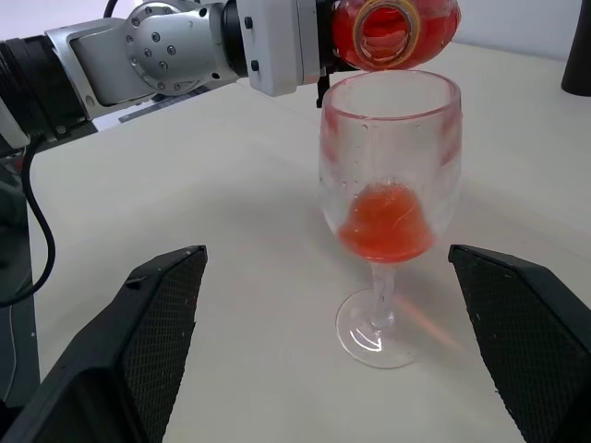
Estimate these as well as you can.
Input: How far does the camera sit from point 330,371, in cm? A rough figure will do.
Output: 26 centimeters
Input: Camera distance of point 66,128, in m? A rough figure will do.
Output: 0.25 meters
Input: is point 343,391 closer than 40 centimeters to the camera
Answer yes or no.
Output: yes
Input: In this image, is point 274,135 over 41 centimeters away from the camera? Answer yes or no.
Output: yes
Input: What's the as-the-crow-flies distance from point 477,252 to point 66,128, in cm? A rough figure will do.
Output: 26 centimeters
